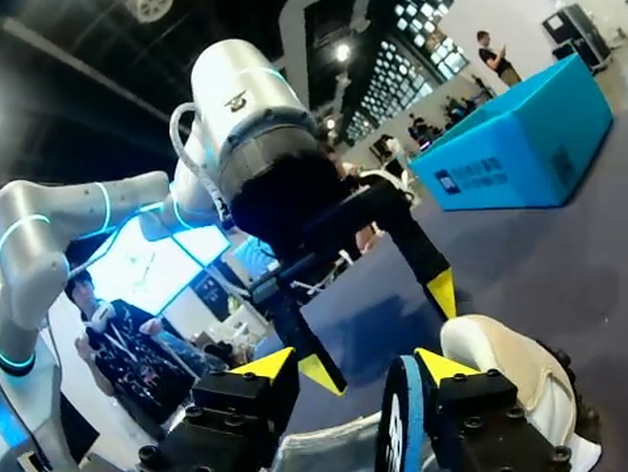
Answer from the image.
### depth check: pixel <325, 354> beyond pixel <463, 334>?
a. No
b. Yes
b

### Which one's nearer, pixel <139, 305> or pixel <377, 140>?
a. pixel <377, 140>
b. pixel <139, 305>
b

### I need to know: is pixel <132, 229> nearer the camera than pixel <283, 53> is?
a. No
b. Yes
b

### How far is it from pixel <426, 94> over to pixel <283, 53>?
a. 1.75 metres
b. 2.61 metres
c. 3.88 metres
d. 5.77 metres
c

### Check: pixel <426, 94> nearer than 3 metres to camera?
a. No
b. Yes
a

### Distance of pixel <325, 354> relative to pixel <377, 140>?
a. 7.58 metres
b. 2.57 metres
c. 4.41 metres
a

